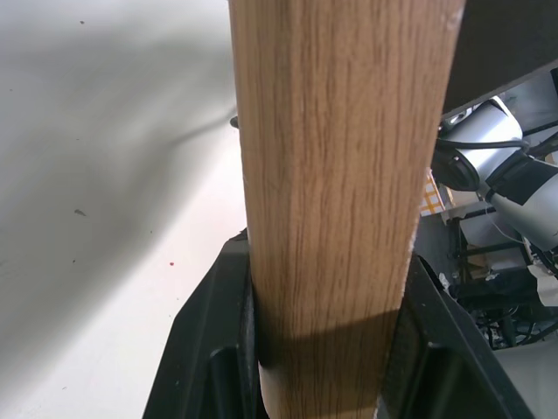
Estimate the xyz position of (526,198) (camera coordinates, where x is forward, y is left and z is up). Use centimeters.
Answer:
(29.8, -21.6, 1.0)

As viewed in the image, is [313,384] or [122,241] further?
[122,241]

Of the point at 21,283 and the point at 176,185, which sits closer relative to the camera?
the point at 21,283

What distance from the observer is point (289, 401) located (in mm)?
79

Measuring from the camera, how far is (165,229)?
23.9 centimetres

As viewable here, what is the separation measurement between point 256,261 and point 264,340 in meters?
0.019

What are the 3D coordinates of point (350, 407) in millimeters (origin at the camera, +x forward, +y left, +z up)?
(79, -16, -46)

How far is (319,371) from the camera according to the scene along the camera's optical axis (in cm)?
7.3

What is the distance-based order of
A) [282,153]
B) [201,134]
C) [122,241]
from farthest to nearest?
[201,134] → [122,241] → [282,153]

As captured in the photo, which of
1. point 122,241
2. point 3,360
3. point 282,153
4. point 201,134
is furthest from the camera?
point 201,134

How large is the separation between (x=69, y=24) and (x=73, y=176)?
10.1cm

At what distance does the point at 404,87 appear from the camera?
52 mm

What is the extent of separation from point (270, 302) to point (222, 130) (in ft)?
0.836

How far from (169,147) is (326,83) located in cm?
22.5

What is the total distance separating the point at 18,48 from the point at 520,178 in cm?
37.8

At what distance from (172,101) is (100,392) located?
0.202m

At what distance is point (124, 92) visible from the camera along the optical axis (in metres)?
0.237

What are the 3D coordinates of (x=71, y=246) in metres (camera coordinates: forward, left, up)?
(0.192, 0.116, -0.021)

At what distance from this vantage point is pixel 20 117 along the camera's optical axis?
186mm

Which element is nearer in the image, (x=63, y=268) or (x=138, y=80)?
(x=63, y=268)

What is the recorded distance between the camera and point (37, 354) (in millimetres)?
168

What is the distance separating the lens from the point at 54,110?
0.200m

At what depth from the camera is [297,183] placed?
57 mm
